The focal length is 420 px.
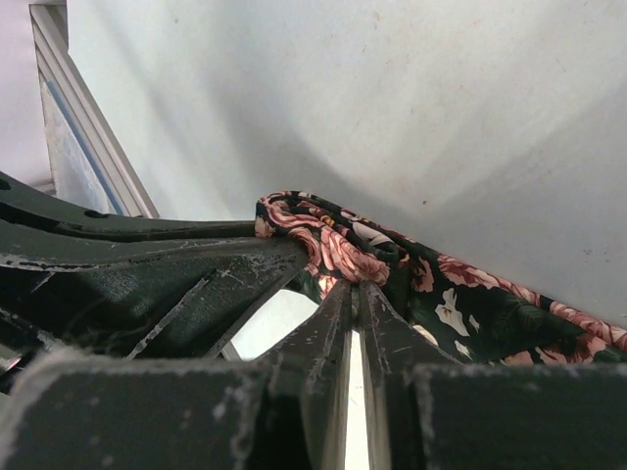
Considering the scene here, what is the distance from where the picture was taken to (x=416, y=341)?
0.09 m

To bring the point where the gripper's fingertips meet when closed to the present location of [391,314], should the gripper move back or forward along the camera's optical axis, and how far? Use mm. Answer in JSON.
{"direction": "back", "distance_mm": 43}

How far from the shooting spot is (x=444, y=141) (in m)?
0.12

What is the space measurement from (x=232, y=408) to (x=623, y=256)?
0.315ft

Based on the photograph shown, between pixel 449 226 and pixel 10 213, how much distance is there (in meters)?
0.15

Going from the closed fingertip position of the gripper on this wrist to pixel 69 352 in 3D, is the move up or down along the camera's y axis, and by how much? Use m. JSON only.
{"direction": "down", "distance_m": 0.020}

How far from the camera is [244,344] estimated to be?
0.29 m

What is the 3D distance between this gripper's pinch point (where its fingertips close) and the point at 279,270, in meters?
0.03

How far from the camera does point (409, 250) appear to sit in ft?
0.45

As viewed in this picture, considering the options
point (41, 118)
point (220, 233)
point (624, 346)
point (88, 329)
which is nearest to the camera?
point (624, 346)

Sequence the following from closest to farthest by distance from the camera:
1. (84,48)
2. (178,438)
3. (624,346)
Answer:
(178,438) → (624,346) → (84,48)

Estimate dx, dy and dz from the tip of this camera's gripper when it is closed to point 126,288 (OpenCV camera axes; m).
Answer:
(-0.079, 0.000, 0.004)

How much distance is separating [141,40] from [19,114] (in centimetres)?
33.2

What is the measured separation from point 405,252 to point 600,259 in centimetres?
5.7

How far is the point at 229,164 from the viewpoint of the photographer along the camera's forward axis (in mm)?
219

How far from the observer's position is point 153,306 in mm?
157

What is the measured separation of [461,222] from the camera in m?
0.12

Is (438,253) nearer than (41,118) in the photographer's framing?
Yes

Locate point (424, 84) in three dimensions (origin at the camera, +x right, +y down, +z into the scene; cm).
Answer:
(3.2, -4.3, 11.8)

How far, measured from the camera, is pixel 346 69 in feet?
0.46

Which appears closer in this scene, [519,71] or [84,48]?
[519,71]

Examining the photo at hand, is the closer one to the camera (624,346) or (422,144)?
(624,346)

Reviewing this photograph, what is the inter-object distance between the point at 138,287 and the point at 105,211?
1.001ft

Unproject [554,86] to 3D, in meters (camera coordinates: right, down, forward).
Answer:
(0.056, -0.034, 0.092)

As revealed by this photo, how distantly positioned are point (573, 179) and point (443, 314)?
5.5 centimetres

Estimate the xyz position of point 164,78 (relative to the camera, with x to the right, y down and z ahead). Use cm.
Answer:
(-8.3, -8.7, 24.4)

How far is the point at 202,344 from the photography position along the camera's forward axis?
166 mm
